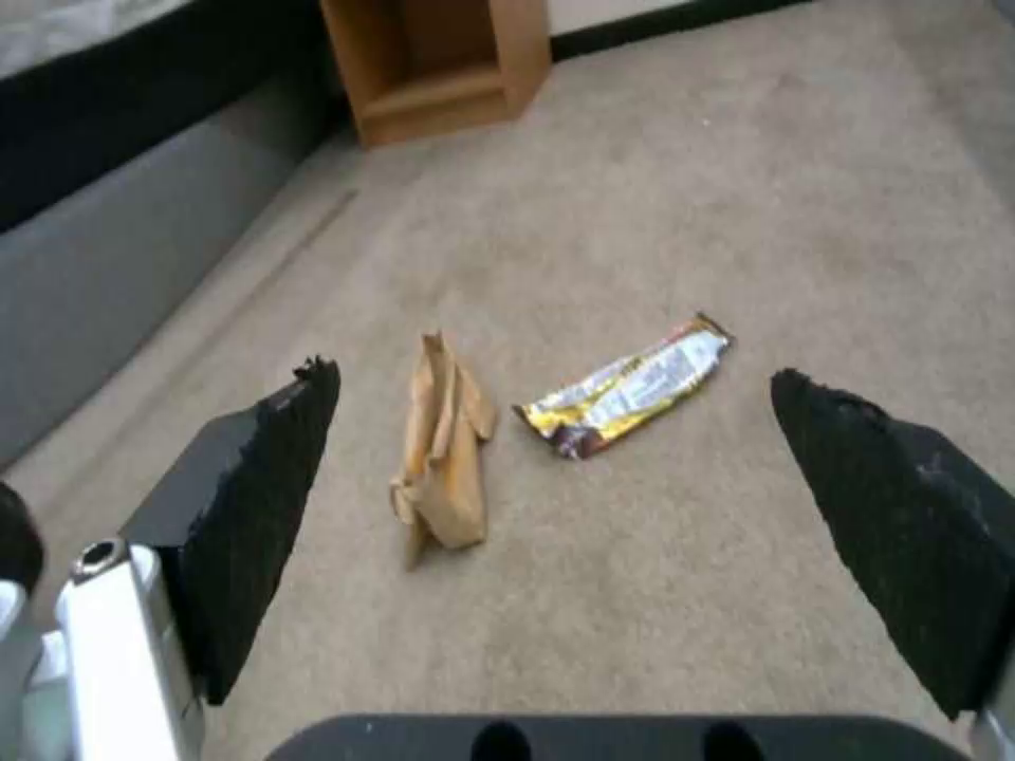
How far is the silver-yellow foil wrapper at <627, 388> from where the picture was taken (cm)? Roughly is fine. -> 47 cm
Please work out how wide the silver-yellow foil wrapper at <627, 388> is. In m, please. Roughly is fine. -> 0.06 m
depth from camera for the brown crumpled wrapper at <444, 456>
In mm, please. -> 427 mm
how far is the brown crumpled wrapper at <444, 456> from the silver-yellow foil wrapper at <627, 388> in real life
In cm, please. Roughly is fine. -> 17 cm
